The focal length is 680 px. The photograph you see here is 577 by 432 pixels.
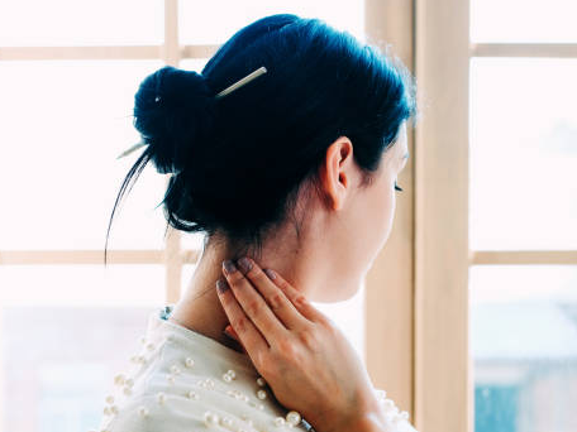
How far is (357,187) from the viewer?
774 millimetres

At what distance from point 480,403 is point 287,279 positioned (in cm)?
67

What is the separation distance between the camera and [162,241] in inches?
47.1

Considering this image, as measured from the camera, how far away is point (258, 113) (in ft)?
2.33

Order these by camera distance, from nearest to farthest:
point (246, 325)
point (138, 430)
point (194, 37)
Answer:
point (138, 430) → point (246, 325) → point (194, 37)

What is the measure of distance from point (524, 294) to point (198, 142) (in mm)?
785

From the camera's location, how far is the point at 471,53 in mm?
1194

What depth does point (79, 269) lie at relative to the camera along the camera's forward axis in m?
1.23

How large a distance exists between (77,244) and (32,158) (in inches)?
7.0

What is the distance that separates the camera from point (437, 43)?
3.89 ft

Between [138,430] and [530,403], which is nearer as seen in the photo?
[138,430]

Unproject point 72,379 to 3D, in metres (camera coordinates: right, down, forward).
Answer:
(-0.41, 0.31, 1.27)

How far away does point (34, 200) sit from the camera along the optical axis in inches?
48.2

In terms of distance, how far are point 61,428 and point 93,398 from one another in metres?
0.09

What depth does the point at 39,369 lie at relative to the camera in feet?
4.14

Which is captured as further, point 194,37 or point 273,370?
point 194,37

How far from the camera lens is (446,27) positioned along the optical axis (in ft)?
3.88

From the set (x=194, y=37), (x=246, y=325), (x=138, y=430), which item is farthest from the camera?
(x=194, y=37)

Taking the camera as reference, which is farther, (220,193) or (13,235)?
(13,235)

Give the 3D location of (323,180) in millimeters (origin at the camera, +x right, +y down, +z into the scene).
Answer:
(38, -39, 739)

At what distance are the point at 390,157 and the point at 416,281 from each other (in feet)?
1.50

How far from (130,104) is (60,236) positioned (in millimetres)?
275

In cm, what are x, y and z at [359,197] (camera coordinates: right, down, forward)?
(8, -2, 78)
